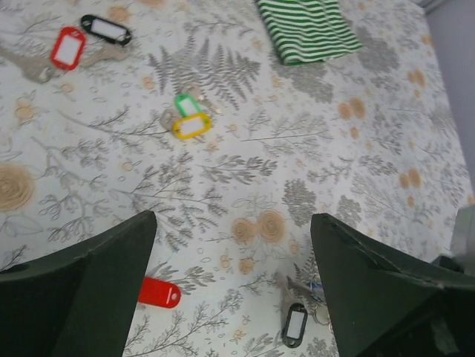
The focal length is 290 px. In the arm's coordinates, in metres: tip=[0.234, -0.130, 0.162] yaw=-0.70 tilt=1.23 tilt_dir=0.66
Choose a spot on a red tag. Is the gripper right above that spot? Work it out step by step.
Red tag: pixel (157, 293)
Going straight down, the gripper lands at: (153, 242)
Gap right in the picture: about 0.006 m
Gap up in the picture: about -0.046 m
Picture right, in the arm's axes = (cos(yaw), sin(yaw)) = (cos(-0.70), sin(-0.70)) = (0.765, -0.644)
Picture up, in the arm's axes = (-sin(yaw), cos(yaw)) = (0.644, 0.765)
Move = gap right * picture right + gap up * picture up = 0.006 * (0.765, -0.644) + (-0.046) * (0.644, 0.765) = (-0.025, -0.039) m
New position = tip + move = (0.234, -0.130) + (-0.025, -0.039) = (0.209, -0.169) m
Distance to move = sqrt((-0.025)^2 + (-0.039)^2) = 0.046 m
Lined up (within 0.02 m)? 0.046 >= 0.02, so no
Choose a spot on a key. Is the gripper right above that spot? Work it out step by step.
Key: pixel (38, 70)
Going straight down, the gripper lands at: (153, 242)
Gap right in the picture: about -0.117 m
Gap up in the picture: about 0.145 m
Picture right, in the arm's axes = (cos(yaw), sin(yaw)) = (cos(-0.70), sin(-0.70)) = (0.765, -0.644)
Picture up, in the arm's axes = (-sin(yaw), cos(yaw)) = (0.644, 0.765)
Move = gap right * picture right + gap up * picture up = -0.117 * (0.765, -0.644) + 0.145 * (0.644, 0.765) = (0.004, 0.186) m
New position = tip + move = (0.234, -0.130) + (0.004, 0.186) = (0.238, 0.056) m
Distance to move = sqrt(0.004^2 + 0.186^2) = 0.186 m
Lined up (within 0.02 m)? 0.186 >= 0.02, so no
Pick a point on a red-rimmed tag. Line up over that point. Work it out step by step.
Red-rimmed tag: pixel (70, 44)
Going straight down, the gripper lands at: (153, 242)
Gap right in the picture: about -0.097 m
Gap up in the picture: about 0.179 m
Picture right, in the arm's axes = (cos(yaw), sin(yaw)) = (cos(-0.70), sin(-0.70)) = (0.765, -0.644)
Picture up, in the arm's axes = (-sin(yaw), cos(yaw)) = (0.644, 0.765)
Move = gap right * picture right + gap up * picture up = -0.097 * (0.765, -0.644) + 0.179 * (0.644, 0.765) = (0.041, 0.199) m
New position = tip + move = (0.234, -0.130) + (0.041, 0.199) = (0.275, 0.069) m
Distance to move = sqrt(0.041^2 + 0.199^2) = 0.203 m
Lined up before the move (within 0.02 m)? 0.203 >= 0.02, so no
